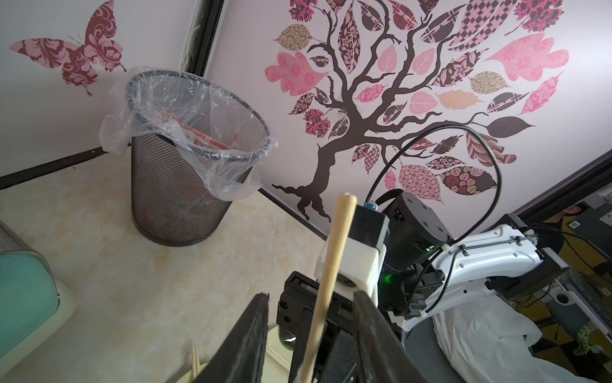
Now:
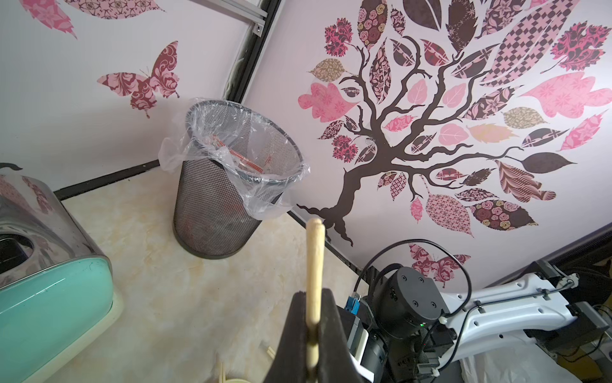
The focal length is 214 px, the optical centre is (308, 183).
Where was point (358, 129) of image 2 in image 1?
[329, 102]
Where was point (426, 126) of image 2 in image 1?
[396, 96]
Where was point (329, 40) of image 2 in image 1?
[293, 2]
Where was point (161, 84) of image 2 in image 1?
[100, 54]
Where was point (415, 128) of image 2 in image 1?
[386, 98]
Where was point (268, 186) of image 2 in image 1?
[229, 162]
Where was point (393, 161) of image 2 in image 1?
[366, 133]
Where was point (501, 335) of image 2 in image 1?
[465, 291]
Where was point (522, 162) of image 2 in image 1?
[487, 127]
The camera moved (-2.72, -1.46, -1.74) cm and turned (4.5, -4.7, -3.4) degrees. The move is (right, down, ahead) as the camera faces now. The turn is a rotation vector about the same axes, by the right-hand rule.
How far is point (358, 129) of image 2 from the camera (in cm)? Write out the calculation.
Same point in image 1: (329, 102)
Lens distortion: small
Without the rotation = (329, 102) rotated by (-4.5, 4.7, 3.4) degrees = (350, 122)
Disparity in x = 350 - 358 = -8 px, too small to triangulate
Depth ≈ 65.9 cm
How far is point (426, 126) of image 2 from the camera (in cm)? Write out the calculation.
Same point in image 1: (396, 96)
Lens distortion: small
Without the rotation = (396, 96) rotated by (-4.5, 4.7, 3.4) degrees = (419, 118)
Disparity in y = 118 - 126 = -8 px, too small to triangulate
Depth ≈ 59.2 cm
